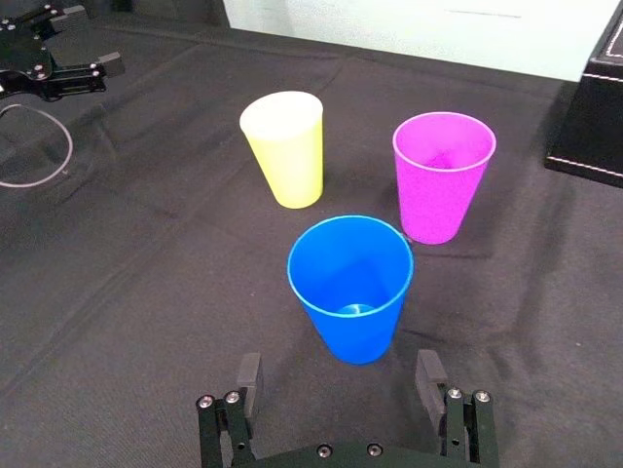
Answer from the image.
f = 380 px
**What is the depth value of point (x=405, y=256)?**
19.9 cm

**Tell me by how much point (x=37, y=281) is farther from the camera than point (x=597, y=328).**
8.9 cm

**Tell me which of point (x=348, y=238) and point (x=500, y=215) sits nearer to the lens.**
Point (x=348, y=238)

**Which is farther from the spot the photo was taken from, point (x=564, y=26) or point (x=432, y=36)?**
Point (x=432, y=36)

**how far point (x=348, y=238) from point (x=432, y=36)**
65.5 cm

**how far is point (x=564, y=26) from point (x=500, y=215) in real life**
48.3 cm

